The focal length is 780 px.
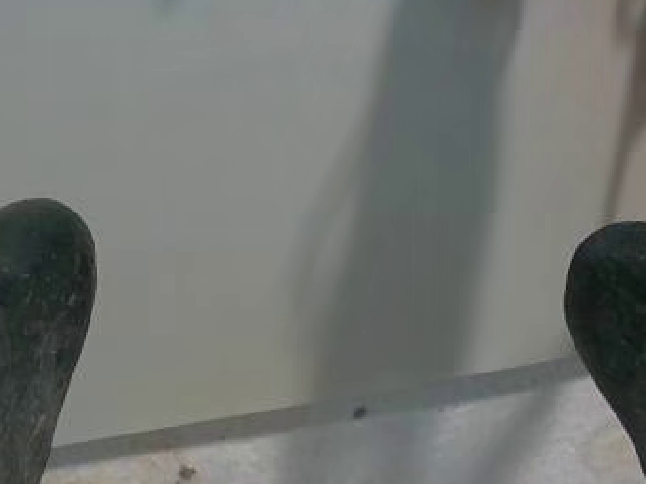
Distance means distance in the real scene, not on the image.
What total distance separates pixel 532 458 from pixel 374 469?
6.0 centimetres

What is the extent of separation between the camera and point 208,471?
22.3cm

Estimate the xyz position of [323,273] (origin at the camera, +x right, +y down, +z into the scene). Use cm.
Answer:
(0.0, 0.8, 20.9)

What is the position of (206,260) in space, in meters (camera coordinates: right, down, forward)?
(-0.029, 0.004, 0.194)

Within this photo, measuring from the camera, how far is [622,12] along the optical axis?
0.21 meters

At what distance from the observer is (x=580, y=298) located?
103 mm

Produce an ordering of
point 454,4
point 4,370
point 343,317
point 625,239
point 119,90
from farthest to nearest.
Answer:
point 343,317, point 454,4, point 119,90, point 625,239, point 4,370

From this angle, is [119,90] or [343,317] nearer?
[119,90]

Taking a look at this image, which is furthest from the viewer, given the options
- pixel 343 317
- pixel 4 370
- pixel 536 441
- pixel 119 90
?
pixel 536 441

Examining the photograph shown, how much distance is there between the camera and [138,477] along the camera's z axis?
0.21m

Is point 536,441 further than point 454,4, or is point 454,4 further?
point 536,441

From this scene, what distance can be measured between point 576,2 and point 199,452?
159mm

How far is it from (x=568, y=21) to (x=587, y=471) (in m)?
0.16

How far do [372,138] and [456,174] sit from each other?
2.8cm

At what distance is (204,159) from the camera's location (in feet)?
0.60

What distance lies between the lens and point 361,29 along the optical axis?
0.19 metres

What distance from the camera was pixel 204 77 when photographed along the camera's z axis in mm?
176

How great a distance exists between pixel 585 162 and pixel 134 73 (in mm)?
131

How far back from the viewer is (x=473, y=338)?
0.24 meters

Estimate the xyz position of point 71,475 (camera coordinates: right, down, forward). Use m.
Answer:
(-0.066, 0.061, 0.206)

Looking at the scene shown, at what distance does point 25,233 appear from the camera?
86 millimetres

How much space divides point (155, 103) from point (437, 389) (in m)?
0.12

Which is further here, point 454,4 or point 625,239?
point 454,4
